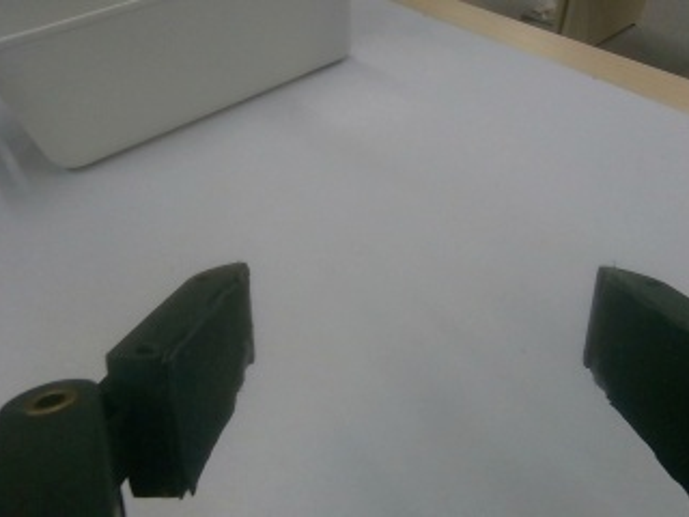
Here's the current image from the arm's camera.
<question>I want to know how far the point at column 270, row 102 is from the camera. Round it.</question>
<answer>39 cm.</answer>
<question>what depth is the point at column 498, row 339 at
Round it.</question>
<answer>22 cm.</answer>
<question>Quick one: depth of the point at column 580, row 274? Round it.</question>
<answer>24 cm.</answer>
<question>camera to the point at column 502, row 240 distance pls
Round it.</question>
<answer>26 cm.</answer>
<question>Determine the distance from the point at column 580, row 274 to the point at column 498, row 339. Round it.</question>
<answer>6 cm.</answer>
<question>If you stretched a string from the point at column 502, row 240 straight to the point at column 270, row 102, how long would it be? Round it.</question>
<answer>23 cm.</answer>
